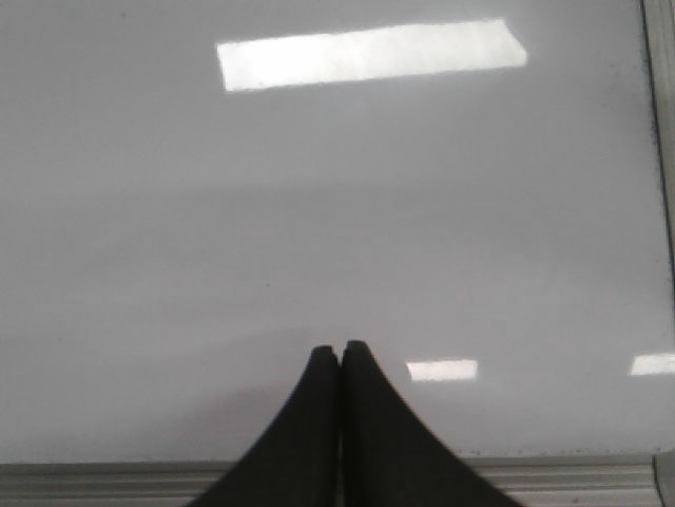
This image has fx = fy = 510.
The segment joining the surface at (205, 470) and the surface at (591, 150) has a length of 155 mm.
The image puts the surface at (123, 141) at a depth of 168 mm.
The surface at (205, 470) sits 156 mm from the camera.
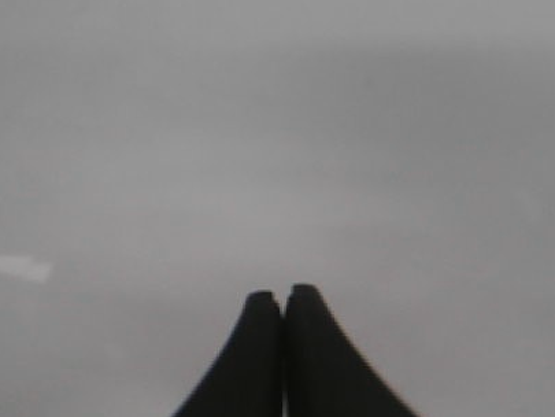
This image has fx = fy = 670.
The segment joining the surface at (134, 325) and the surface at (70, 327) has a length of 23 mm.
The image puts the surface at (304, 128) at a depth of 202 mm.
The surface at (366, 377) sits 86 mm from the camera.
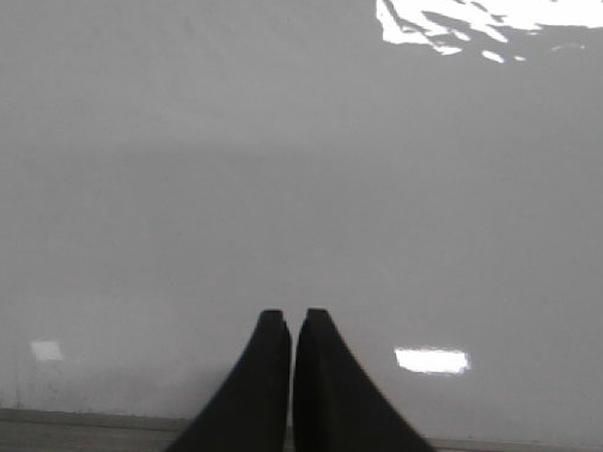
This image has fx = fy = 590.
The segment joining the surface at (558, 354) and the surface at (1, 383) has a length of 141 mm.
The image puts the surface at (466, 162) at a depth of 152 mm.
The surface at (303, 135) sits 157 mm from the camera.
